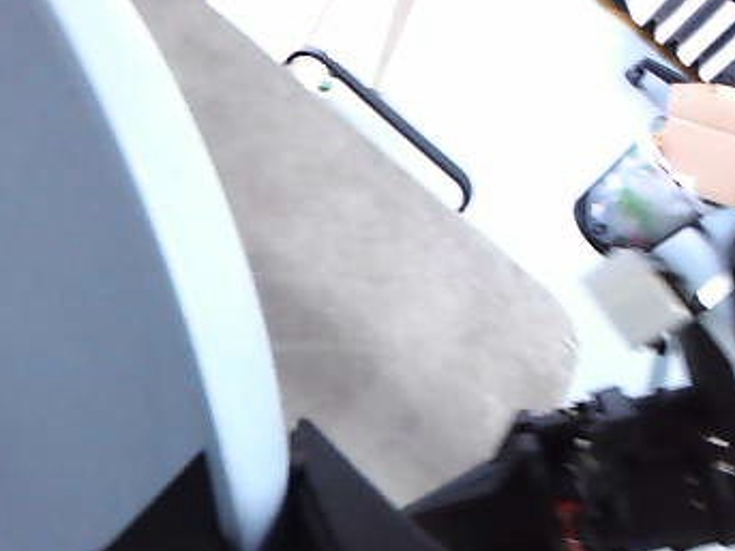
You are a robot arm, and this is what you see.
For the spot at (343, 543) versus the spot at (151, 404), closer to the camera is the spot at (343, 543).
distance from the spot at (151, 404) to the spot at (153, 432) is roughly 0.5 cm
Out of the spot at (153, 432) and the spot at (191, 382), closest to the camera is the spot at (191, 382).
The z-distance from the camera to the spot at (28, 106) is 14.8 cm.
